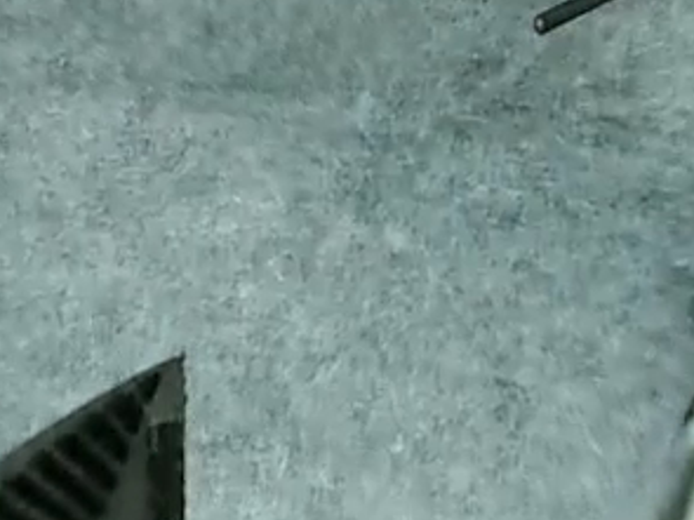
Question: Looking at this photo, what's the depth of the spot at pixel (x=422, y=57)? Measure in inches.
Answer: ~10.6 in

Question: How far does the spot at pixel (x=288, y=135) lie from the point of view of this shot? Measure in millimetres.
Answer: ~273 mm

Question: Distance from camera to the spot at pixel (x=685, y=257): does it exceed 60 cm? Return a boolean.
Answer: False

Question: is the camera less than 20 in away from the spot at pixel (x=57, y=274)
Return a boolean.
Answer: True

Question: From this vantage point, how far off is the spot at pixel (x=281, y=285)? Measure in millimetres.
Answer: ~271 mm

